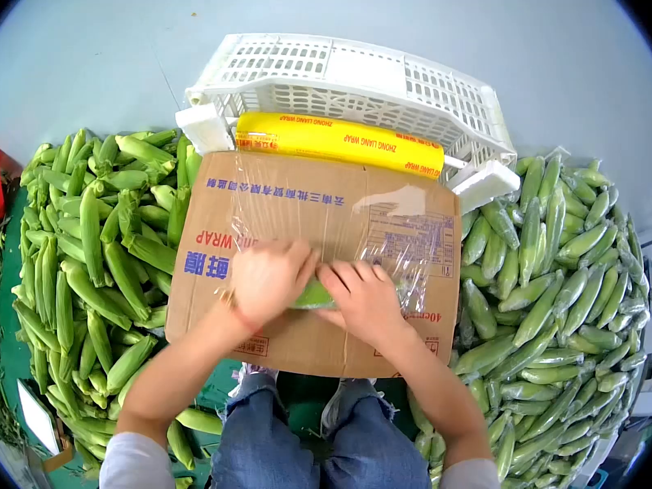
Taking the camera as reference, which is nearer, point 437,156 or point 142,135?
point 437,156

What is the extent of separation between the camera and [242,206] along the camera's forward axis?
0.388 m

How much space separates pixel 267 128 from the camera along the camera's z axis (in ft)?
1.444

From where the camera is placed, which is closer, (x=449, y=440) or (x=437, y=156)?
(x=449, y=440)

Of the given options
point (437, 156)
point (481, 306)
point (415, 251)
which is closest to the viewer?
point (415, 251)

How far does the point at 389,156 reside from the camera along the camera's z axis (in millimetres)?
450

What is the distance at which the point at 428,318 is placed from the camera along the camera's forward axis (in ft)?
1.265

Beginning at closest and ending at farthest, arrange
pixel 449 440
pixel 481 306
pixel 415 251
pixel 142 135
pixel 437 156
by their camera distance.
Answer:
pixel 449 440
pixel 415 251
pixel 437 156
pixel 481 306
pixel 142 135

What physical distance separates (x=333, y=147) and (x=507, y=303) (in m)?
0.567

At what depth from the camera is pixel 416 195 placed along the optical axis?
0.427 metres

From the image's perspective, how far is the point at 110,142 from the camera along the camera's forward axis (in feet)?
1.635

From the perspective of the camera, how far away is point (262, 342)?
33.9cm

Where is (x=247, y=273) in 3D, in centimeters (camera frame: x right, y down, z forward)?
(-8.5, 3.2, 26.4)

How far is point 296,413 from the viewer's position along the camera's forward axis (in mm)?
573

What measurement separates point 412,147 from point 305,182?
0.737ft

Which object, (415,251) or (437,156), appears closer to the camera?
(415,251)

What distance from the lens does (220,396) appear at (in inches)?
21.37

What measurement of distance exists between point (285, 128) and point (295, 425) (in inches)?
28.94

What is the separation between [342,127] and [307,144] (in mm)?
75

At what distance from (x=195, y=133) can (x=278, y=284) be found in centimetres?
28.0

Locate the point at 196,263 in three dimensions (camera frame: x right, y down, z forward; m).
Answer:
(-0.200, 0.030, 0.353)

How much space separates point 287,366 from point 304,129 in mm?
412

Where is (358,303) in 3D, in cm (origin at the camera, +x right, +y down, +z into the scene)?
(4.0, 7.3, 30.7)
